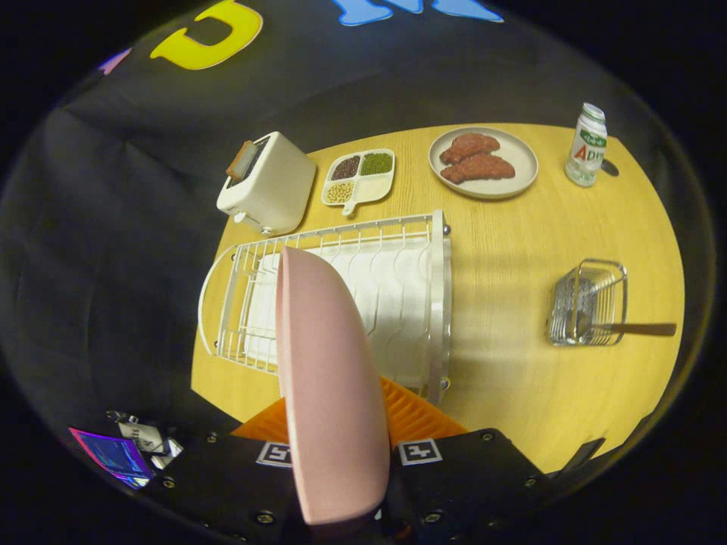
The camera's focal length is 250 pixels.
distance from the surface at (386, 248) to the surface at (544, 390)?
334 millimeters

In the actual world, the surface at (157, 292) is how far from the surface at (328, 359)?
963 millimeters

Which object, the surface at (428, 329) or the surface at (306, 295), has more distance to the camera?
the surface at (428, 329)

the depth at the surface at (386, 248)?
384 millimeters

How far from the camera would you say the surface at (381, 238) is?
383 millimeters

What's the camera's distance to the surface at (157, 292)?
682 millimeters

From the surface at (428, 329), how far is the surface at (306, 295)?
254 millimeters

